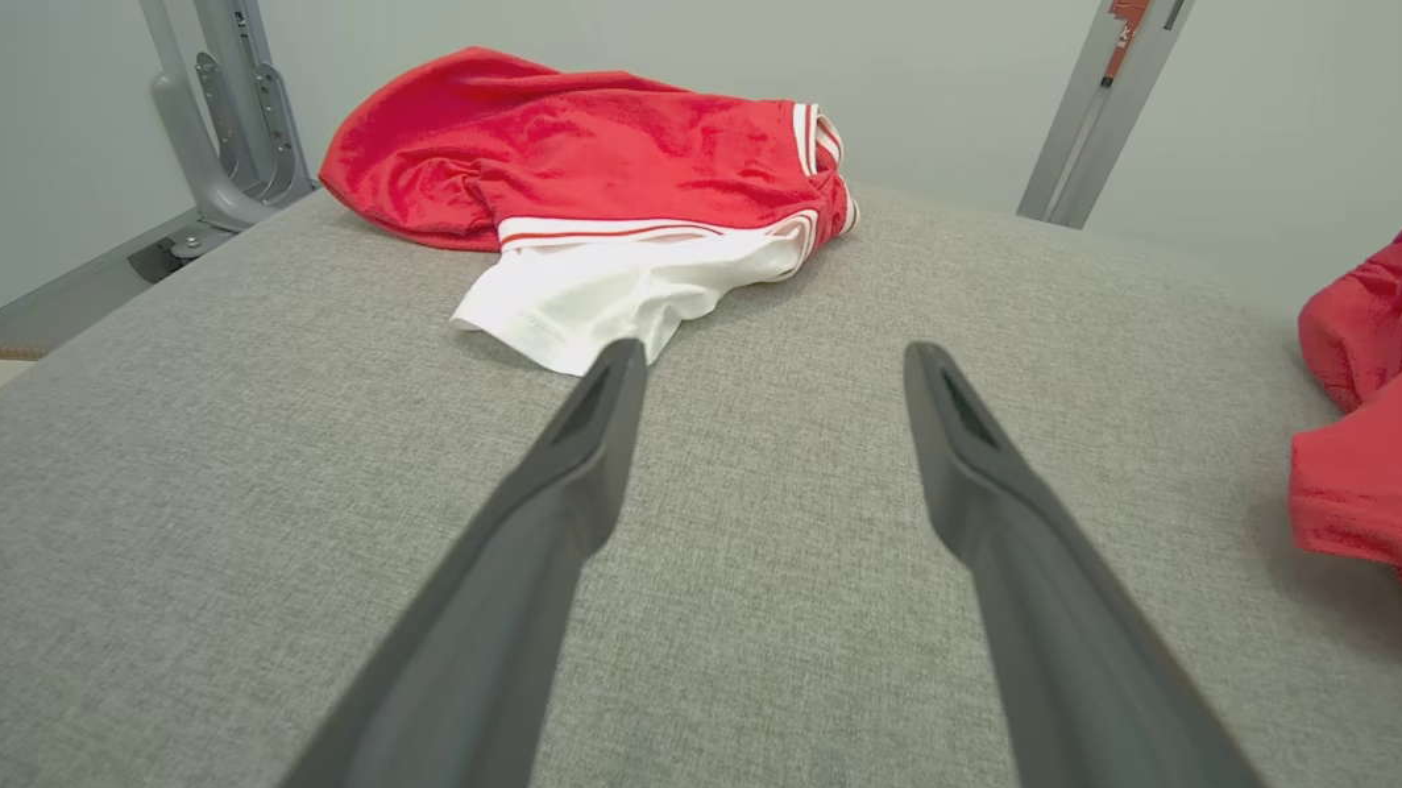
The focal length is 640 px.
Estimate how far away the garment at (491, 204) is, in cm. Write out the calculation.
Real size ≈ 24.7 cm
Opposite edges: (320, 176), (806, 258)
Size in pixels = √((806 - 320)² + (258 - 176)²) = 493 px
Distance from the camera = focal length × real size / size in pixels = 640 × 24.7 / 493 = 32.1 cm
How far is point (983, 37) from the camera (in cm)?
65.5
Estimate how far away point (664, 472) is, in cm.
22.1
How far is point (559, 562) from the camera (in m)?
0.07
